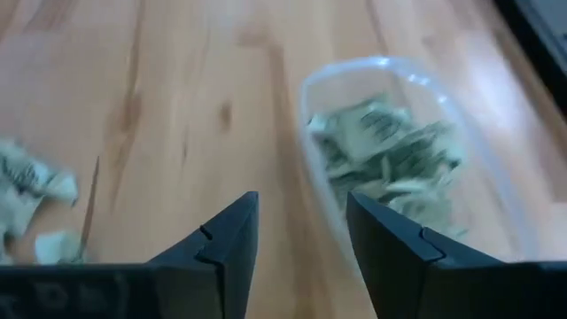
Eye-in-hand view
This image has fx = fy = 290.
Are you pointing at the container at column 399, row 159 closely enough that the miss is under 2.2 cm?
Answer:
No
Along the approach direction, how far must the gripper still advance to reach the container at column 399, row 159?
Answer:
Approximately 52 mm.
